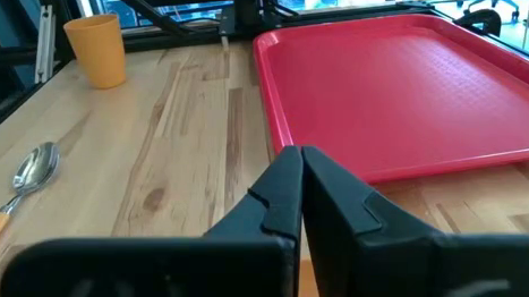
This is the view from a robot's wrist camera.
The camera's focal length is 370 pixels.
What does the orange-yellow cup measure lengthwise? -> Approx. 4.4 in.
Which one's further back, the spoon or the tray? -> The tray.
